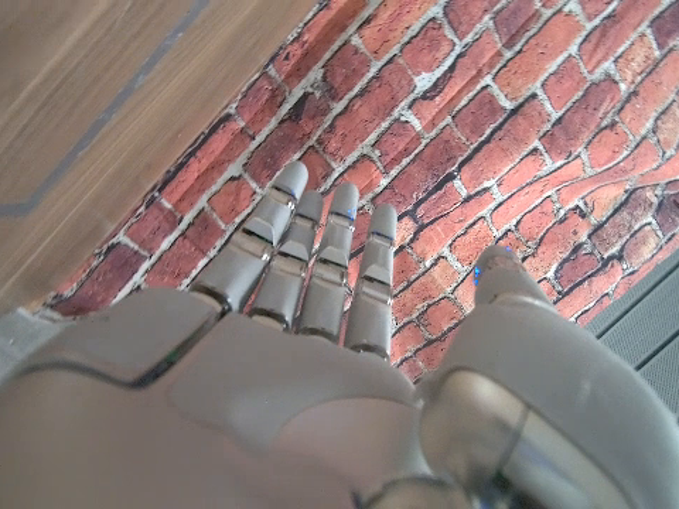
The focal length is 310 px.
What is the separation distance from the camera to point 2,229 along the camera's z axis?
0.298 metres

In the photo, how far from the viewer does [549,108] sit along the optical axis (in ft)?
1.854

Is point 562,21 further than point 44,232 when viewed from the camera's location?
Yes

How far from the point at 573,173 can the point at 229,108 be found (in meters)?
0.643

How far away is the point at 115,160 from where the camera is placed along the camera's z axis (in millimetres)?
373

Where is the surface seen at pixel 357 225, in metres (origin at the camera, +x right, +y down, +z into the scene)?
(0.034, -0.050, 0.596)

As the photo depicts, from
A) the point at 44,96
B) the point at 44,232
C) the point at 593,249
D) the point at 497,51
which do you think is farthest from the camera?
the point at 593,249

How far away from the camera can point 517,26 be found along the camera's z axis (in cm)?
55.1

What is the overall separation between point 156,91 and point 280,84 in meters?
0.272

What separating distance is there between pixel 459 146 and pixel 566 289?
40.6 cm

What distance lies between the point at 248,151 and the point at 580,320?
0.802 m

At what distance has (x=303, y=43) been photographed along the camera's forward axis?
0.548 m

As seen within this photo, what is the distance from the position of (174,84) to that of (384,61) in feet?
1.119

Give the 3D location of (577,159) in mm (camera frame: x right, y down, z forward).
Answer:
(435, -160, 574)

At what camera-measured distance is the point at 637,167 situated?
1.970 feet

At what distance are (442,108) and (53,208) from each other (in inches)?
22.14

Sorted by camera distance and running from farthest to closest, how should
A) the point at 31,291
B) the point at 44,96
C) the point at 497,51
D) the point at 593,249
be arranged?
1. the point at 593,249
2. the point at 497,51
3. the point at 31,291
4. the point at 44,96

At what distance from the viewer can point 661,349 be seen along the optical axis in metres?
1.197

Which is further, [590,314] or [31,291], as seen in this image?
[590,314]

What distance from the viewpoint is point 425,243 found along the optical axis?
0.645m

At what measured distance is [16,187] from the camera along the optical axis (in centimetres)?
26.9

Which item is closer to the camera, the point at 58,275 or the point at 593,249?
the point at 58,275

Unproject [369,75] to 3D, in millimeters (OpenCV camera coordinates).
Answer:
(52, -279, 541)
